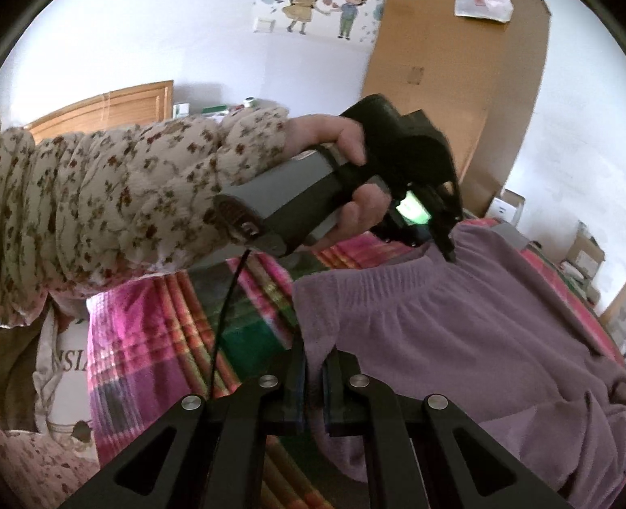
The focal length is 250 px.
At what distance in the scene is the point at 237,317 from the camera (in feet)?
0.541

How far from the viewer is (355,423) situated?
61 millimetres

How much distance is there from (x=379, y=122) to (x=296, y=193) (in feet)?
0.271

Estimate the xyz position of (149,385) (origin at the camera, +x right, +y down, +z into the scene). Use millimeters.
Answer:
(-100, 77, 112)

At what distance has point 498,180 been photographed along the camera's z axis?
105.1 cm

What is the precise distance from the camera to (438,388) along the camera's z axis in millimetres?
138

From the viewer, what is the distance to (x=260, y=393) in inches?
2.75

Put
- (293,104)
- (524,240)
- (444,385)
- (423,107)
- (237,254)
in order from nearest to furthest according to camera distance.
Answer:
(444,385), (237,254), (524,240), (423,107), (293,104)

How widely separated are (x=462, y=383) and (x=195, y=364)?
0.185 meters

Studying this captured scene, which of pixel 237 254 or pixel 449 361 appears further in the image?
pixel 237 254

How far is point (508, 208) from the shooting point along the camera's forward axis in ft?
3.383

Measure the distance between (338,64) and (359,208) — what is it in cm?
147.3

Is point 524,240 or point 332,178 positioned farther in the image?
point 524,240

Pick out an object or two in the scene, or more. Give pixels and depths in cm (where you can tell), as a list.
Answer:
- sleeve [135, 191]
- wardrobe [459, 89]: 74.6 cm

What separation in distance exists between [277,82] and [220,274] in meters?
1.298

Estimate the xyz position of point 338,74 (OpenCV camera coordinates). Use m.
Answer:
(0.143, -1.046, 1.170)

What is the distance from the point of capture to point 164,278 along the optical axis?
17.9 cm

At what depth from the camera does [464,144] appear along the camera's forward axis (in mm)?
823
